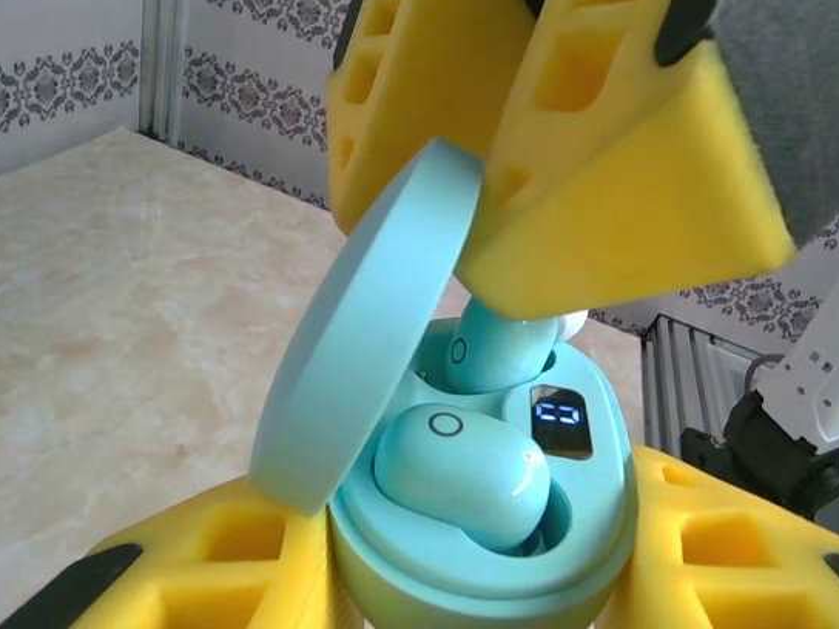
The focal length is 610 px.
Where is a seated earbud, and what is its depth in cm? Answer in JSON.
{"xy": [457, 466], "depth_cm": 7.6}
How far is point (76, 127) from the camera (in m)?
0.70
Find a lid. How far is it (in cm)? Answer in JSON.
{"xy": [367, 316], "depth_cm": 6.3}
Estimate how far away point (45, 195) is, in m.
0.61
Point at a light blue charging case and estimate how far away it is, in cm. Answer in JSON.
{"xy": [364, 359], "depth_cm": 6.3}
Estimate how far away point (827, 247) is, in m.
0.71
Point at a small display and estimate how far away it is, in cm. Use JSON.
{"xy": [559, 420], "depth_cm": 9.2}
